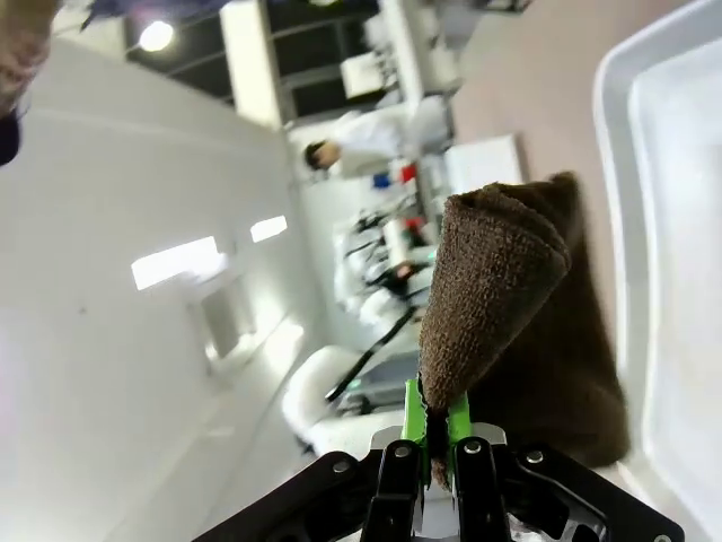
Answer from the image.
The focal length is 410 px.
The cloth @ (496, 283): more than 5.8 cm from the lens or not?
yes
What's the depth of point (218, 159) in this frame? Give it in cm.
Its depth is about 370.6 cm.
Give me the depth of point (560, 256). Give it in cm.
That's 10.9 cm.
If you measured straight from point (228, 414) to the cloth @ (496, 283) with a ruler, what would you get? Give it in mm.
Just about 3192 mm.
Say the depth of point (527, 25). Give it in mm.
I'd say 375 mm.
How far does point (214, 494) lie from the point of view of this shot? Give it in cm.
Roughly 249.4 cm.
